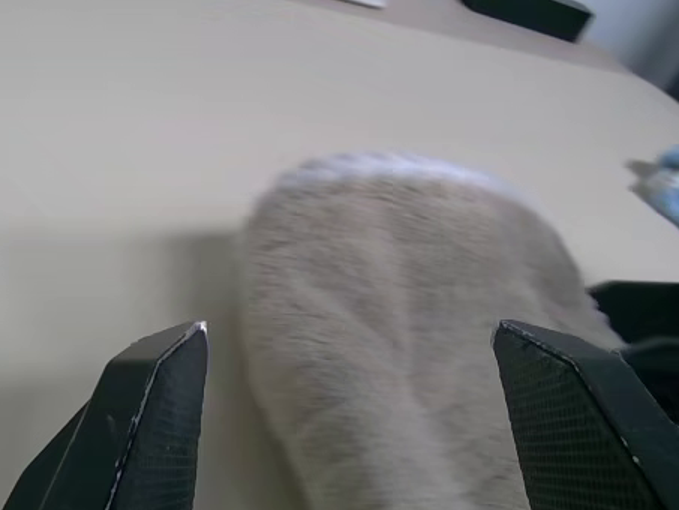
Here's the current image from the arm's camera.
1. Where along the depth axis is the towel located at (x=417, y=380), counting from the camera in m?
About 0.145 metres
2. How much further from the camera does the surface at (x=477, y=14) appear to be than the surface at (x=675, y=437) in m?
About 0.652 metres
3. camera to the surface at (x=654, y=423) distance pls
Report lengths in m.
About 0.068 metres
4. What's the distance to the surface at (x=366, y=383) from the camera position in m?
About 0.131 metres
